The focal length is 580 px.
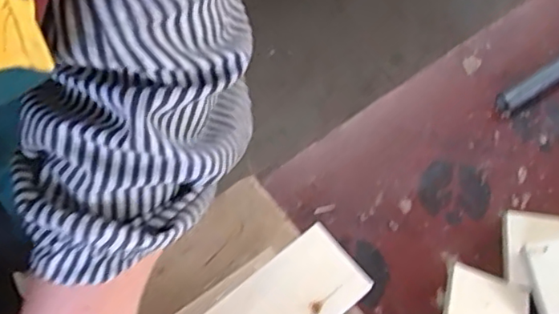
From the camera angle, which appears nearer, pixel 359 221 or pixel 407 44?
pixel 359 221

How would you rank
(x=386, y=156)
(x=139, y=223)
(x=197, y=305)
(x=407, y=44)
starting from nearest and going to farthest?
(x=139, y=223), (x=197, y=305), (x=386, y=156), (x=407, y=44)

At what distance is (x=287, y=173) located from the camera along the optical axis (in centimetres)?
57.2

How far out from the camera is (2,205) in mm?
509

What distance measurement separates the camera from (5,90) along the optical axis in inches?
9.72

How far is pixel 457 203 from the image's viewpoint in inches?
21.64

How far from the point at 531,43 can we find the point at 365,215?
27.4cm

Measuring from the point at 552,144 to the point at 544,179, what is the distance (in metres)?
0.04

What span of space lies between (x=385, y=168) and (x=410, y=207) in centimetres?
4.9

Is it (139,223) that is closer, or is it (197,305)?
(139,223)

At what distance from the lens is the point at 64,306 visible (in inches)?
14.06

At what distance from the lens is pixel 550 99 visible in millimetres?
593

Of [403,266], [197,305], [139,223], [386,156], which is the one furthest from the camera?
[386,156]

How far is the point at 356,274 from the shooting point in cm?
46.5

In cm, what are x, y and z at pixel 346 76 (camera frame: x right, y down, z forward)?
(18.0, -21.7, 154.5)

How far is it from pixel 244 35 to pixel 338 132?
29.3 cm

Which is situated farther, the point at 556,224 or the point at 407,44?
the point at 407,44

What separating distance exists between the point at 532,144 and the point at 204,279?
34.2 cm

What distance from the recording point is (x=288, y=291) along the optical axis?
464mm

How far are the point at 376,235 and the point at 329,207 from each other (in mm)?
52

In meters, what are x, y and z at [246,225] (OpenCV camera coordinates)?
(-0.029, 0.062, 0.539)

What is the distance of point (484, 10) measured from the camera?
151.7 cm

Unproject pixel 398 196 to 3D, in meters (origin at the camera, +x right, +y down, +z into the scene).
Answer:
(0.116, 0.039, 0.556)
